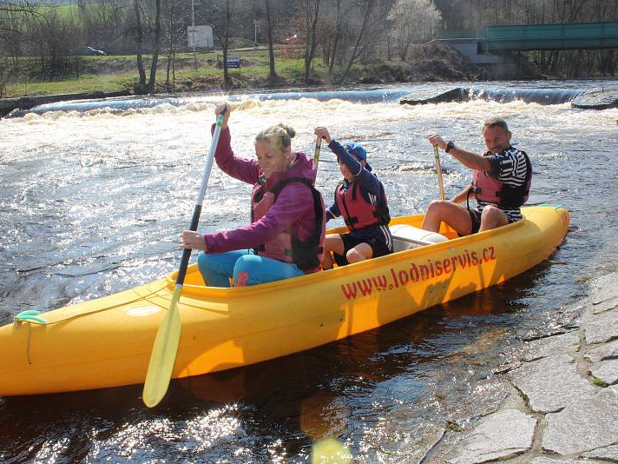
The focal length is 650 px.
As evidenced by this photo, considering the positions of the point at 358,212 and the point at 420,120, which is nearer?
the point at 358,212

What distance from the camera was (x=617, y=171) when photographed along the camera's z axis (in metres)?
9.19

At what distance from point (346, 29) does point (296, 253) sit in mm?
27544

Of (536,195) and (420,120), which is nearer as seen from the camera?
(536,195)

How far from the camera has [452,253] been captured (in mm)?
4699

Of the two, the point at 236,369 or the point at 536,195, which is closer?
the point at 236,369

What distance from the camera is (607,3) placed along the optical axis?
98.6 feet

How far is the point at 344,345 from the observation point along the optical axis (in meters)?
4.10

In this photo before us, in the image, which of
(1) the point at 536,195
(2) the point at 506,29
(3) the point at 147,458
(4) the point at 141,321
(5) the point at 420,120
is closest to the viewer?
(3) the point at 147,458

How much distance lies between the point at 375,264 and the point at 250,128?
34.9ft

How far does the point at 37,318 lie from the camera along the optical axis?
135 inches

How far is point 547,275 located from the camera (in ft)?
17.1

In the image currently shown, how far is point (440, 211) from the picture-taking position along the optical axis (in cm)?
518

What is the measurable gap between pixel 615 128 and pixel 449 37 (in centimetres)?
2024

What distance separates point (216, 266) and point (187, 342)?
0.57 meters

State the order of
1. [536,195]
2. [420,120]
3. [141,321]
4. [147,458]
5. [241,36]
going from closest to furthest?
[147,458], [141,321], [536,195], [420,120], [241,36]

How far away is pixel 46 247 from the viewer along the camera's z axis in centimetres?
636

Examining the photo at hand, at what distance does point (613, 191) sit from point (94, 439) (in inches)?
276

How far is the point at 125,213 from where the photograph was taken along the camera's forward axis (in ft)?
25.3

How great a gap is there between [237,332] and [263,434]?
676 mm

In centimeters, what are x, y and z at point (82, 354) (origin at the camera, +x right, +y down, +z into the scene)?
(-119, 64, 338)

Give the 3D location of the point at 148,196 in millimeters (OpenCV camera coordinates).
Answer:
(-2100, -461, 8501)

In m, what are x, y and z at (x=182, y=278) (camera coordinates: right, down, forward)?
(-0.70, 0.26, 3.60)
